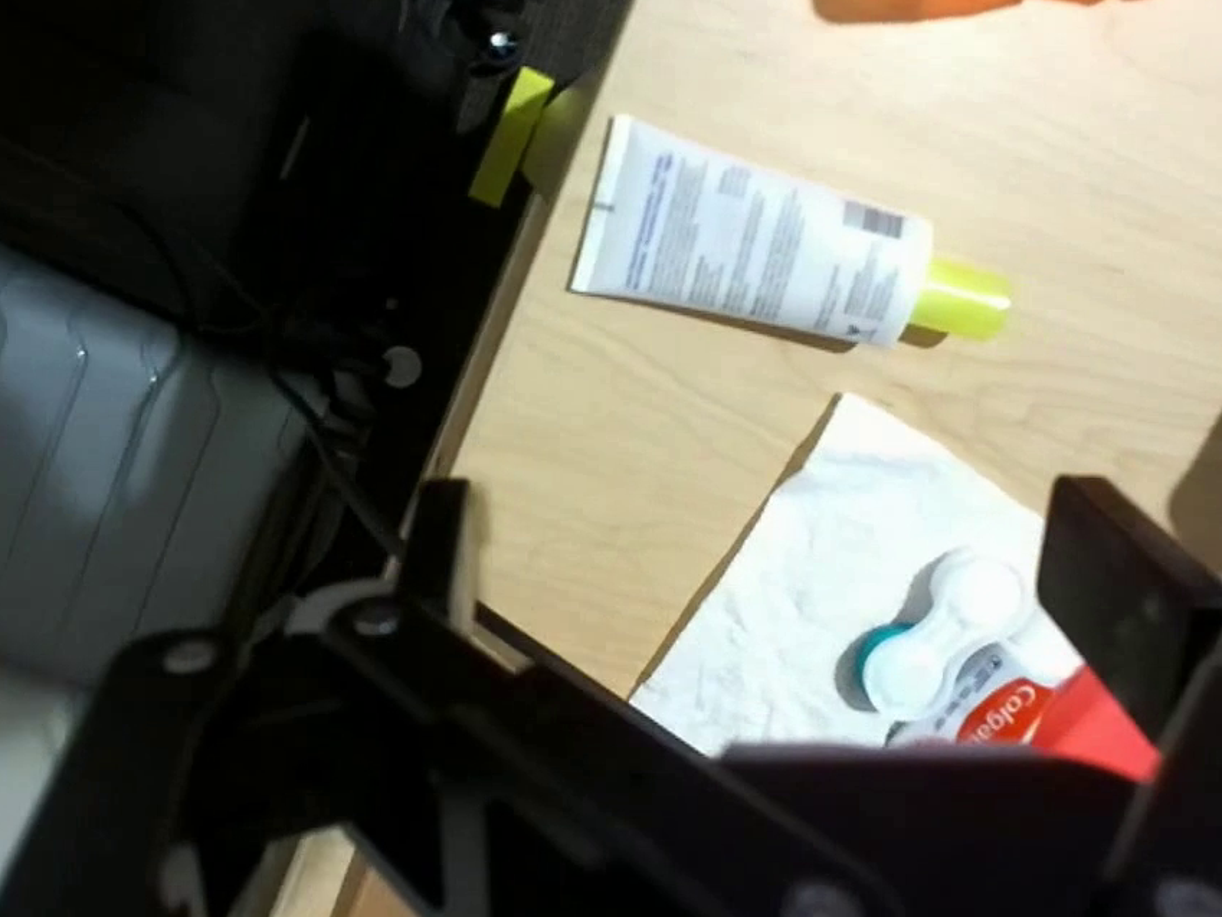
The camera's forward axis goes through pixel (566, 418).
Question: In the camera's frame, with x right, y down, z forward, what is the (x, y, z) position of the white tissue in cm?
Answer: [6.0, 6.7, 35.3]

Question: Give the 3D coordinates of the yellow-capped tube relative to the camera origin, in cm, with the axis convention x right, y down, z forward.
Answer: [6.1, -5.3, 30.5]

